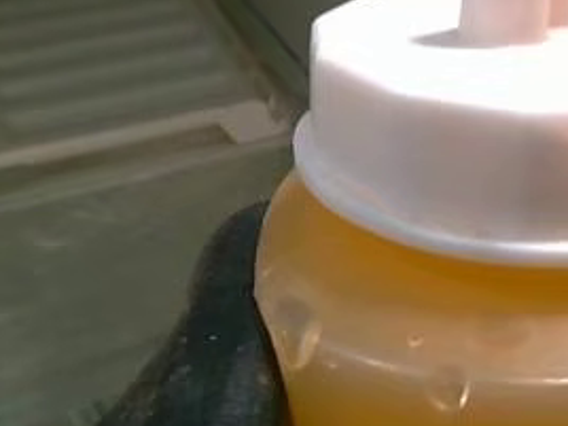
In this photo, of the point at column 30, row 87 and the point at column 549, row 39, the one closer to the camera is the point at column 549, row 39.
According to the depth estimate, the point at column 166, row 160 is 47.8 centimeters from the camera.
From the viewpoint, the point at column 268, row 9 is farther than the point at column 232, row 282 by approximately 48.3 centimeters.
